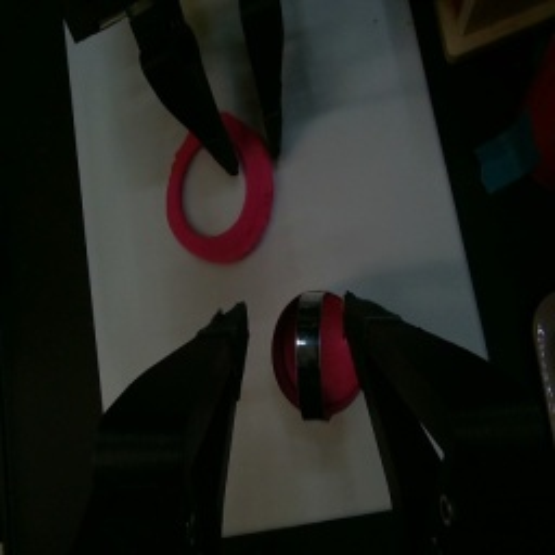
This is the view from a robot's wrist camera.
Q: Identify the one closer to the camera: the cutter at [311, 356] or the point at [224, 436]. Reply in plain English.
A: For the cutter at [311, 356] versus the point at [224, 436], closer to the camera is the point at [224, 436].
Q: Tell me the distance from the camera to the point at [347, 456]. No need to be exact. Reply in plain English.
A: The depth of the point at [347, 456] is 223 mm.
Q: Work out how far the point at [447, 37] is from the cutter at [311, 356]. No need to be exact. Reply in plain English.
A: The point at [447, 37] and the cutter at [311, 356] are 182 mm apart.
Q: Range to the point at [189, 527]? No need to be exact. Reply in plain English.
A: Seen from the camera, the point at [189, 527] lies at a depth of 74 mm.
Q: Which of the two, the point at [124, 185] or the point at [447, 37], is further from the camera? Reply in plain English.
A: Seen from the camera, of the point at [124, 185] and the point at [447, 37] the further one is the point at [124, 185].
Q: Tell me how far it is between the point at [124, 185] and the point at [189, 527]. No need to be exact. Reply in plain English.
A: distance from the point at [124, 185] to the point at [189, 527] is roughly 243 mm
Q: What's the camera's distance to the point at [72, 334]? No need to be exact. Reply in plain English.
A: The point at [72, 334] is at a depth of 273 mm.
